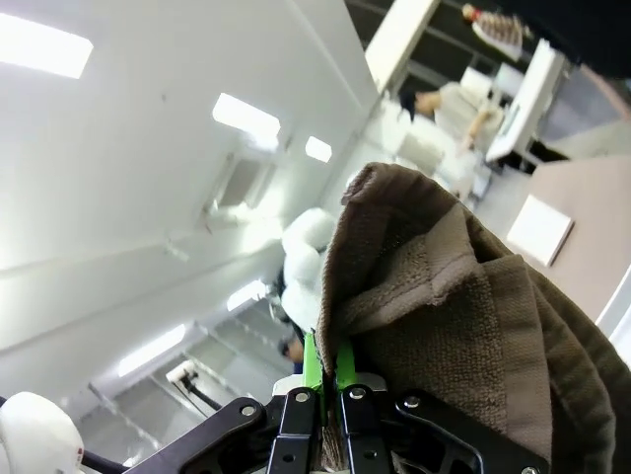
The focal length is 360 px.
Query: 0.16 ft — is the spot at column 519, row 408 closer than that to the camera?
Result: No
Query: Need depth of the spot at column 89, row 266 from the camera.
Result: 6.2 ft
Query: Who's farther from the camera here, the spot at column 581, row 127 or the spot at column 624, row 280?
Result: The spot at column 581, row 127
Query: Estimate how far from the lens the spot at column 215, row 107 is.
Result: 7.5 ft
